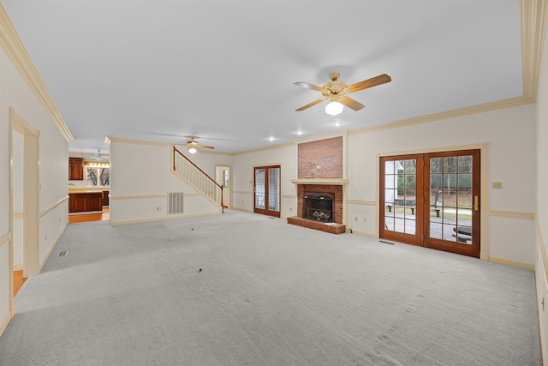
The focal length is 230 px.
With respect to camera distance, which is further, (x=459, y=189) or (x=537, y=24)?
(x=459, y=189)

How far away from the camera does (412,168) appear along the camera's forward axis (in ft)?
16.5

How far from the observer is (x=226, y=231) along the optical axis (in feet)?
20.1

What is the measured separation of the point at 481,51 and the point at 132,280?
16.0ft

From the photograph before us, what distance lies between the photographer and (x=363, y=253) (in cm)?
440

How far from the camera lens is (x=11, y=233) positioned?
2.38 m

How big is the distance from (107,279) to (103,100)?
2.80m

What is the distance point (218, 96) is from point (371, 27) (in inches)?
93.3

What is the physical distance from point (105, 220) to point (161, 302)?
676 cm

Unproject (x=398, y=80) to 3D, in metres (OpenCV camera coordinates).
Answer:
(1.62, -1.33, 3.05)

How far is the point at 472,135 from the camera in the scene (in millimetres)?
4203

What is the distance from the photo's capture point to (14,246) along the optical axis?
3697mm

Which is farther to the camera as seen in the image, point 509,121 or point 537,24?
point 509,121

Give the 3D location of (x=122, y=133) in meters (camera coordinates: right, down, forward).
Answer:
(-4.18, -1.37, 6.49)

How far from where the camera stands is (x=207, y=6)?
179 centimetres

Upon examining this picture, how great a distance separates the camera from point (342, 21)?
76.6 inches

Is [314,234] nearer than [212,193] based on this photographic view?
Yes

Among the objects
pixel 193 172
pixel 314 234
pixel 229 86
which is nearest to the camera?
pixel 229 86

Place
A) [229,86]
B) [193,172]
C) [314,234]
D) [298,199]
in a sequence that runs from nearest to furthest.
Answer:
[229,86] < [314,234] < [298,199] < [193,172]

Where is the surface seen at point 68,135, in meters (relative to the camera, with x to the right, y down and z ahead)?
(-5.51, -1.28, 6.29)

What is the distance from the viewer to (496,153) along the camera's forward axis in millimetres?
3945

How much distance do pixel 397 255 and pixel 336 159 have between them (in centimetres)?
300

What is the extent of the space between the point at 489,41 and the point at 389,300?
9.20 feet
